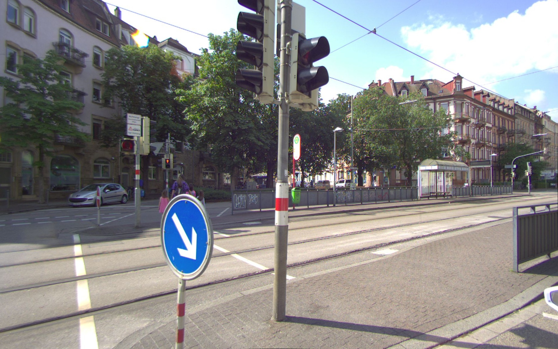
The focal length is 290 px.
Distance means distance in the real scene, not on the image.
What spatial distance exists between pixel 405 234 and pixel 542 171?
75.7m

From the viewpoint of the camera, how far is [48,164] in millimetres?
23360

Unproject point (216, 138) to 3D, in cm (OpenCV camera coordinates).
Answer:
(-502, -288, 2226)

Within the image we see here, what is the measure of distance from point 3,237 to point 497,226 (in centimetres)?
1281

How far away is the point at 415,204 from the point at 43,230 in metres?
16.7

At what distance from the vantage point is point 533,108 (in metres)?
78.7

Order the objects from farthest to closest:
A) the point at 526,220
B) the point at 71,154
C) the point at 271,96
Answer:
the point at 71,154, the point at 526,220, the point at 271,96

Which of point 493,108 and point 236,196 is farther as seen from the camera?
point 493,108

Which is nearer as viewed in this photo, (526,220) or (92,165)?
(526,220)

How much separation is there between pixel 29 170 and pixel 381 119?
3373 centimetres

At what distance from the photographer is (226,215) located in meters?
10.9

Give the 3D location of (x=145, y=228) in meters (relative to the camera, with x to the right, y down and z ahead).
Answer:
(-3.92, 1.42, 8.25)

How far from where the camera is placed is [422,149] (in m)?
37.3

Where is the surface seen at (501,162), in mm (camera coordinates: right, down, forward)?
(44334, -2793, 57688)

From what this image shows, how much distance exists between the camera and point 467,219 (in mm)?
10481

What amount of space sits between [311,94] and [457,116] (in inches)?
2177

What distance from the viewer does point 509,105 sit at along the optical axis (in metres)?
66.8

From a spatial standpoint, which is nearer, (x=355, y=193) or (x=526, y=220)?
(x=526, y=220)

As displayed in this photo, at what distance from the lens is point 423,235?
7.45 m

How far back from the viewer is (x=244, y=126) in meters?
22.4

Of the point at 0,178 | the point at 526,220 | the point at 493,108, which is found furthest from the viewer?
the point at 493,108

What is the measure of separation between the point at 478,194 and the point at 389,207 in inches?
588

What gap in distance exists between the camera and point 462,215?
38.3 ft
